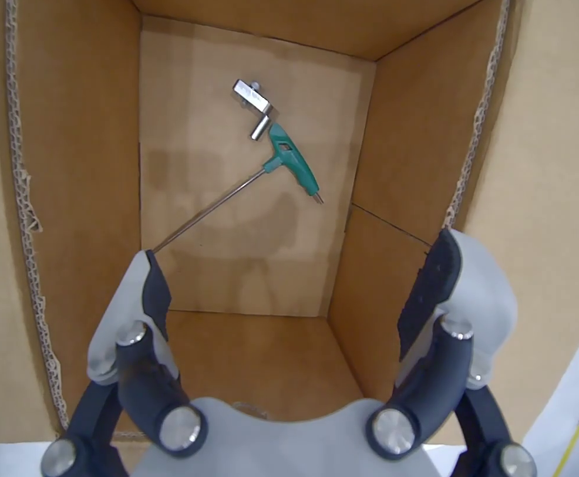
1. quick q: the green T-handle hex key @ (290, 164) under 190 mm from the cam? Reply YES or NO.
NO
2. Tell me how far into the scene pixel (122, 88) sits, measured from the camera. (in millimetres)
Depth: 215 mm.
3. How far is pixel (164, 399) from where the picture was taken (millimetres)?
It's roughly 65 mm from the lens.
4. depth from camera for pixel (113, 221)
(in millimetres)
220 mm, roughly.
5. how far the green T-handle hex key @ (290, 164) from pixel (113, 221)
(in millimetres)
Estimated: 158 mm.
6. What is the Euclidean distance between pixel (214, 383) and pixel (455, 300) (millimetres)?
227 mm
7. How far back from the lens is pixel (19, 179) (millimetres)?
Estimated at 123 mm.
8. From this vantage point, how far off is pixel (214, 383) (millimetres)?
Around 241 mm.
